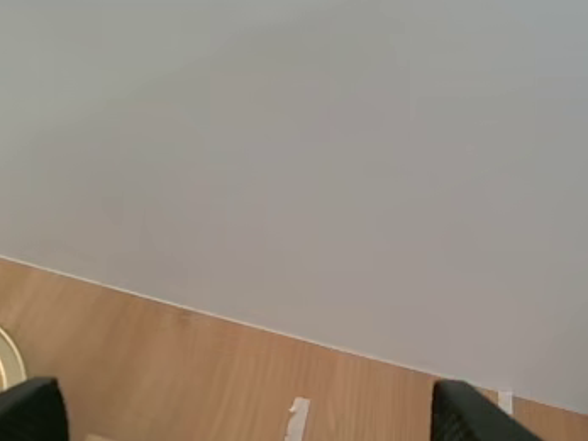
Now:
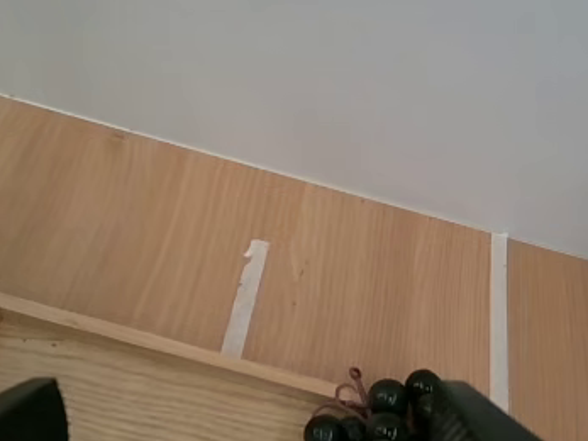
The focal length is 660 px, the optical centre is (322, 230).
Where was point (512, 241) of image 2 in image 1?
[517, 399]
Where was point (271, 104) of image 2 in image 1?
[311, 285]
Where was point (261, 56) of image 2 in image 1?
[305, 248]
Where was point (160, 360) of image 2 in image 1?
out of view
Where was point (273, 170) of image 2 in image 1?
[311, 340]
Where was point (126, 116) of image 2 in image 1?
[193, 297]
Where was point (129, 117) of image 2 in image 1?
[196, 299]
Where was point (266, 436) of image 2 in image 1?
out of view
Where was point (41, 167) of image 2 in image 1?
[125, 338]
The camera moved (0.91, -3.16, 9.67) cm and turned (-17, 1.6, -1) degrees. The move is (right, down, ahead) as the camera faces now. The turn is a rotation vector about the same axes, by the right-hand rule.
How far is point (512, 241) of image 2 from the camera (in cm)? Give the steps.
Same point in image 1: (517, 399)
Lens distortion: small
Without the rotation = (517, 399) rotated by (17, -1.6, 1) degrees = (490, 202)
Parallax in y = 202 - 241 = -39 px
Pixels from centre = 202 - 230 = -28 px
Depth = (focal length × move down - pixels from centre × move ahead) / parallax = (660 × (-3.16) - (-28) × 9.67) / (-39) = (-2085.6 - (-270.76)) / (-39) = -1814.84 / (-39) = 46.5 cm
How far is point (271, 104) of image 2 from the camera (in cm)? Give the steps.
Same point in image 1: (311, 285)
Lens distortion: small
Without the rotation = (311, 285) rotated by (17, -1.6, 1) degrees = (293, 86)
Parallax in x = 293 - 271 = 22 px
Pixels from centre = 293 - 322 = -29 px
Depth = (focal length × move right - pixels from centre × move ahead) / parallax = (660 × 0.91 - (-29) × 9.67) / 22 = (600.6 - (-280.43)) / 22 = 881.03 / 22 = 40.0 cm
